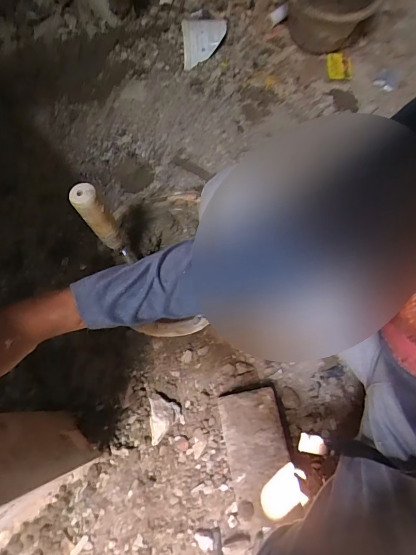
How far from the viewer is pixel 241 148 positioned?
913mm

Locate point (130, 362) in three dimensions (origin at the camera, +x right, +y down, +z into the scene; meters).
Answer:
(-0.154, 0.168, 0.749)

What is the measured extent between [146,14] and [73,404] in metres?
1.087

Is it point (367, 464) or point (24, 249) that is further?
point (24, 249)

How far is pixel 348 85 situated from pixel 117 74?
61.7 cm

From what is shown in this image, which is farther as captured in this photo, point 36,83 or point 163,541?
point 36,83

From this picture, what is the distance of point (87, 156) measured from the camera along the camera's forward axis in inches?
35.36

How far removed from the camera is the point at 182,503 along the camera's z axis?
0.652 m

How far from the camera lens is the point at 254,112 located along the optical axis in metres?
0.965

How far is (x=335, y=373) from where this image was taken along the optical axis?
0.732m

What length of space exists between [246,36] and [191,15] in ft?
0.567

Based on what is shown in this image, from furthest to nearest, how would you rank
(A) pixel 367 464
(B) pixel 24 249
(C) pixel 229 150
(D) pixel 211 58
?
(D) pixel 211 58 → (C) pixel 229 150 → (B) pixel 24 249 → (A) pixel 367 464

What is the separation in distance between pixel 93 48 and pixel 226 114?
43.2cm

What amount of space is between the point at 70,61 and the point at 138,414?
36.80 inches

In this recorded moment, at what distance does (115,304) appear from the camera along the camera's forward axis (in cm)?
35.9

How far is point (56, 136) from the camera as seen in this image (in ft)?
3.007

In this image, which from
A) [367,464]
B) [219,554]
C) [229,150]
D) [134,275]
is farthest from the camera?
[229,150]

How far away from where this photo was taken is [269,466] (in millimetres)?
639

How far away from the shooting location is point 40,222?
824 mm

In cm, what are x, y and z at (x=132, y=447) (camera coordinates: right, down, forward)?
(-13.6, 30.4, 67.6)

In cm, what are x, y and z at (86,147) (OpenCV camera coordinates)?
(-29.1, -31.1, 90.6)

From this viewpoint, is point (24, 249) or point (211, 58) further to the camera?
point (211, 58)

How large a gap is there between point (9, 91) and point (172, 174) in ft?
1.648
